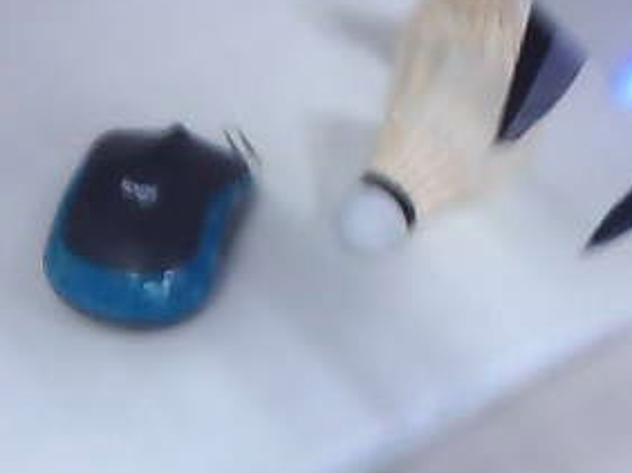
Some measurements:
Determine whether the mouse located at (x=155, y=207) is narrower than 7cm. yes
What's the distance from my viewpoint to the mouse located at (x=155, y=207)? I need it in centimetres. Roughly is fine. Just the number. 33
